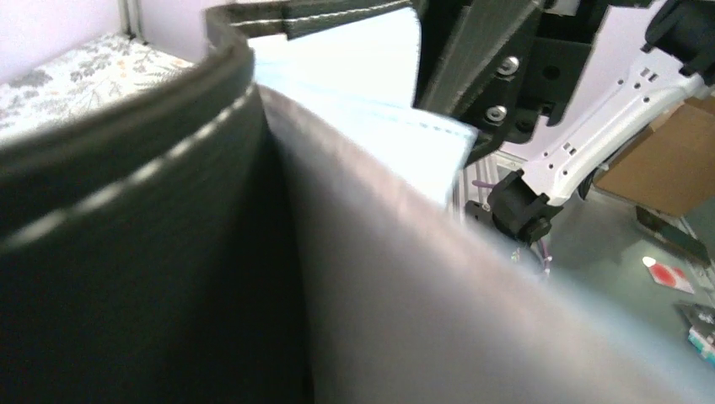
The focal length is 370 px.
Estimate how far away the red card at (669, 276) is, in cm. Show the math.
Real span ≈ 9.3 cm
Edges: (647, 268), (691, 284)
Apparent span = √((691 - 647)² + (284 - 268)²) = 47 px
Depth = focal length · real span / apparent span = 370 · 9.3 / 47 = 73.2 cm
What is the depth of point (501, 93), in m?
0.137
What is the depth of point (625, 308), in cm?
59.5
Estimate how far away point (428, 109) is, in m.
0.111
